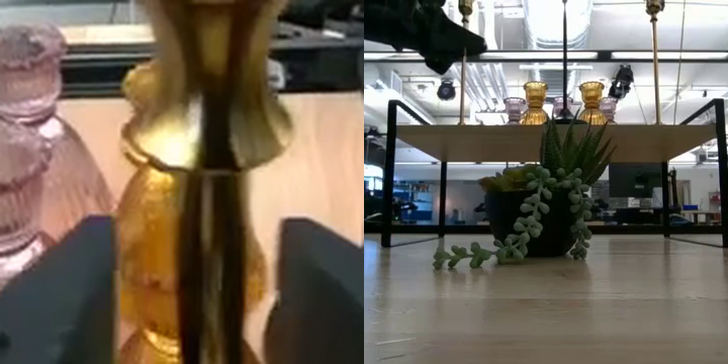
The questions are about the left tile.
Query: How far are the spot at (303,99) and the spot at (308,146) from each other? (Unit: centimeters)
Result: 5.5 cm or so.
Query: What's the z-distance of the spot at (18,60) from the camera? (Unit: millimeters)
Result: Its depth is about 299 mm.
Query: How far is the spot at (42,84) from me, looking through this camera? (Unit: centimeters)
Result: Roughly 30.8 cm from the viewpoint.
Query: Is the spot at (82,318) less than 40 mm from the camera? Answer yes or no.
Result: no
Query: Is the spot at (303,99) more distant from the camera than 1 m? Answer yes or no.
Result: no
